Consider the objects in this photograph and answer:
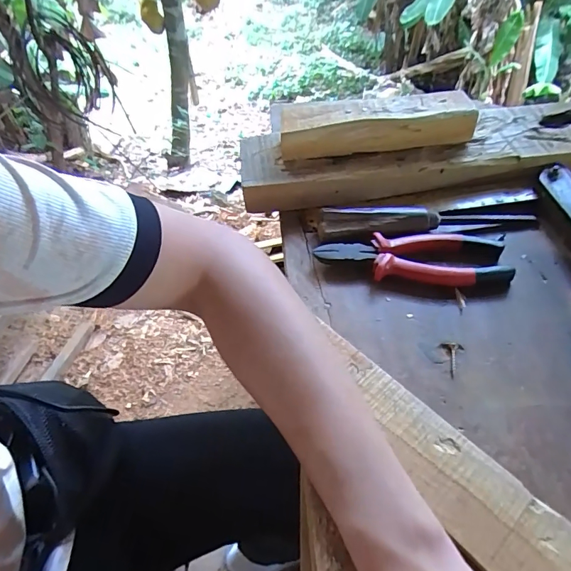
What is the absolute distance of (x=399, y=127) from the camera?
46.0cm

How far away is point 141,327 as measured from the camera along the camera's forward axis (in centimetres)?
137.2

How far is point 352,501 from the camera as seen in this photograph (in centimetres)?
25.1

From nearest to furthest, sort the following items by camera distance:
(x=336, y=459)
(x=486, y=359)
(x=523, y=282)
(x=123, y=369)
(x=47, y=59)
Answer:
(x=336, y=459) → (x=486, y=359) → (x=523, y=282) → (x=123, y=369) → (x=47, y=59)

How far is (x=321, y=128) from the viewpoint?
1.499ft

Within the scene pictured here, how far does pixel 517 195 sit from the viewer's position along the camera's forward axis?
1.543ft

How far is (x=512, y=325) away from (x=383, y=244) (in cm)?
13.8

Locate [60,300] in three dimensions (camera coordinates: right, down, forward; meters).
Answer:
(-0.153, 0.010, 0.288)

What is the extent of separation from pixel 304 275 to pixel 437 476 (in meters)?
0.22

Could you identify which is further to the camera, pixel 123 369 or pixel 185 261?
pixel 123 369

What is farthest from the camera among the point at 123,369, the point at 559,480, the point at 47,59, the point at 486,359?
the point at 47,59

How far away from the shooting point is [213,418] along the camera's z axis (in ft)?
1.77

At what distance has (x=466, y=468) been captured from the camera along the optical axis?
0.971 ft

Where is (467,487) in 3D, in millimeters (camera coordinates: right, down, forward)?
(124, 138, 288)

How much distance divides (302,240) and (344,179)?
0.08 m

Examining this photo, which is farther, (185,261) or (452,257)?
(452,257)

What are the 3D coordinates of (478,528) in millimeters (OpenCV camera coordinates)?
(125, 157, 274)

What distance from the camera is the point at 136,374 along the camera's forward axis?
1.22m

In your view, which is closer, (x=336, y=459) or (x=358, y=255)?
(x=336, y=459)

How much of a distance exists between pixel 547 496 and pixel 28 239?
0.38 m

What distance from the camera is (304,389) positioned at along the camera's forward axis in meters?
0.28

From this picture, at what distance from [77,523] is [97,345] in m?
0.97

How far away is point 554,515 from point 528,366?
0.384ft
